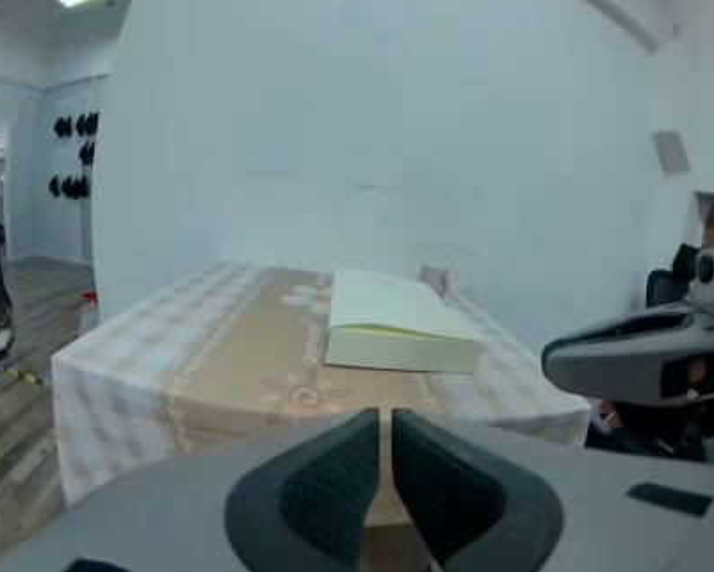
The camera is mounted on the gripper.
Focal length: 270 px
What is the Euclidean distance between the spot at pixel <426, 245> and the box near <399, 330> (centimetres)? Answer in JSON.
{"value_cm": 53.0}
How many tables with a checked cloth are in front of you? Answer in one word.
One
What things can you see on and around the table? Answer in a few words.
Pale box, small cup-like object, patterned tablecloth, white wall, robot grippers.
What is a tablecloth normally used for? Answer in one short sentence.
It is used to cover and protect a table.
